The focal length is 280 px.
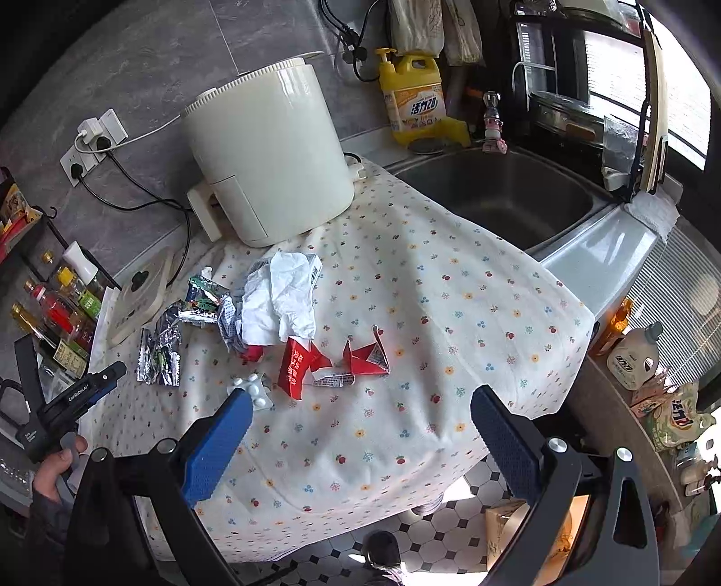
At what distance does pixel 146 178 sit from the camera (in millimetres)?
406

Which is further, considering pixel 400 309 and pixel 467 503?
pixel 467 503

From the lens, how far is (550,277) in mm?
238

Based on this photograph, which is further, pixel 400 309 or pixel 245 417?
pixel 400 309

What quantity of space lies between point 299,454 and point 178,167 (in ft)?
1.898

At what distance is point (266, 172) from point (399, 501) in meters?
0.427

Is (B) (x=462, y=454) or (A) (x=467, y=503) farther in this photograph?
(A) (x=467, y=503)

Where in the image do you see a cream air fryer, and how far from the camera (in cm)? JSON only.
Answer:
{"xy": [270, 153], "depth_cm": 29.7}

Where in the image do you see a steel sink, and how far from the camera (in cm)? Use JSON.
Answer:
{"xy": [504, 193], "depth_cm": 52.1}

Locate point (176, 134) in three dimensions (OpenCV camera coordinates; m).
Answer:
(-0.370, -0.352, 0.383)

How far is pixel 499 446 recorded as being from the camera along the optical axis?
8.0 cm

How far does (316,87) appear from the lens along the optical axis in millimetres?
276

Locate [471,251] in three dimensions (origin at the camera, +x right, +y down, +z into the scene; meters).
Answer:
(0.123, -0.063, 0.284)

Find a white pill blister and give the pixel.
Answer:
(252,388)

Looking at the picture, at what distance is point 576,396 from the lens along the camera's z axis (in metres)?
0.765

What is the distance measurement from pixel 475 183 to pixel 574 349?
18.41 inches

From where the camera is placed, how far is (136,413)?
0.896ft

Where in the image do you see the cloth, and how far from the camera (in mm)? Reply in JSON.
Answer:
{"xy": [450, 293], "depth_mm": 257}

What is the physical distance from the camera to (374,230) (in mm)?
356

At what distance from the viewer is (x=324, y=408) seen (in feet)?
0.750

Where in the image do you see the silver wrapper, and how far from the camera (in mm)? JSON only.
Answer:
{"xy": [159, 351], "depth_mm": 279}

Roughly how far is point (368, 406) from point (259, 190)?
0.297 meters
